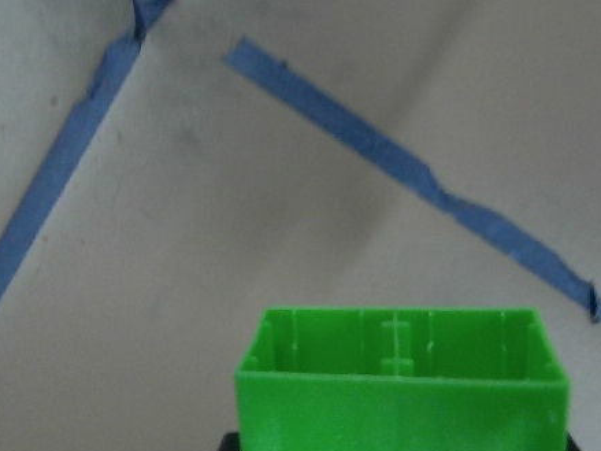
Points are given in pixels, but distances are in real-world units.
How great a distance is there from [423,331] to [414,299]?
76mm

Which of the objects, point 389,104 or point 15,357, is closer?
point 389,104

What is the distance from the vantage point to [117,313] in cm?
22.6

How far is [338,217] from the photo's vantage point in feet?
0.70

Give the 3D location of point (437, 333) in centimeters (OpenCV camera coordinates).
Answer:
(3.1, 2.4, 14.1)

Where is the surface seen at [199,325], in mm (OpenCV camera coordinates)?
(-35, 35, 225)

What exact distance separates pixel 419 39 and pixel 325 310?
0.10m

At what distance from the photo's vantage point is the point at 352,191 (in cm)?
21.0

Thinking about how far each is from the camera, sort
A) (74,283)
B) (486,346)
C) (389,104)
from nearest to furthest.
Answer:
(486,346) < (389,104) < (74,283)

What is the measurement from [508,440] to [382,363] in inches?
1.25

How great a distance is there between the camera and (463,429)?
0.380ft

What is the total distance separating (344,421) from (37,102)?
6.00 inches

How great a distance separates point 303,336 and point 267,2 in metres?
0.11

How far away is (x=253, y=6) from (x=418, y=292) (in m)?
0.11

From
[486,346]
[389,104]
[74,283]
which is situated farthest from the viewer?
[74,283]

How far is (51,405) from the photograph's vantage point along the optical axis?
23.6 cm

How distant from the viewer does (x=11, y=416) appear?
238 mm

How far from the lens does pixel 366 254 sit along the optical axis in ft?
0.70

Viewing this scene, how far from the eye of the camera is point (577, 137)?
0.20 metres

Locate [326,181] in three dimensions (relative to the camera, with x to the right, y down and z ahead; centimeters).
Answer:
(0.9, -1.4, 21.0)

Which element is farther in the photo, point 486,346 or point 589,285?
point 589,285

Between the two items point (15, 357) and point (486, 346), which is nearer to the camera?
point (486, 346)

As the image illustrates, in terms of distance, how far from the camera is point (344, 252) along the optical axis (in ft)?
0.70
